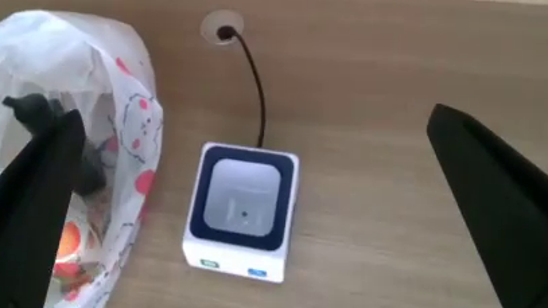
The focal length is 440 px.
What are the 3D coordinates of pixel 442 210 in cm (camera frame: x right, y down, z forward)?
(16.7, 5.7, 46.8)

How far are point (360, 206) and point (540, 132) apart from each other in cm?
21.6

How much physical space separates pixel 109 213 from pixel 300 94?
25.8cm

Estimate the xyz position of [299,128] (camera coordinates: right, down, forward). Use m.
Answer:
(0.028, -0.029, 0.512)

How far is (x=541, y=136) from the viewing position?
1.672 feet

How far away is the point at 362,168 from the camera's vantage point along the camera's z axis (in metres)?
0.489

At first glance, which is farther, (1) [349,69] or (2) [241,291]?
(1) [349,69]

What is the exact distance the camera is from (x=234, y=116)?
51.9cm

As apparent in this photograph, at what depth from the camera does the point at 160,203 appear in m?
0.466

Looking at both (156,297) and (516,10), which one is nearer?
(156,297)

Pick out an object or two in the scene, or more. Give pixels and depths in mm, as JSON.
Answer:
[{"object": "scanner", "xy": [243, 213], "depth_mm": 400}]

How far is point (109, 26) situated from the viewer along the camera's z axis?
0.439 metres

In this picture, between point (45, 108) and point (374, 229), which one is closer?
point (45, 108)

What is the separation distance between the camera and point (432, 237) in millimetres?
455

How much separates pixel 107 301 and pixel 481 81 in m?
0.479

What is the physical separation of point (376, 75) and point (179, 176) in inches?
10.36

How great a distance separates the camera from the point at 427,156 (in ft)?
1.629

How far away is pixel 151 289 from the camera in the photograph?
16.70 inches
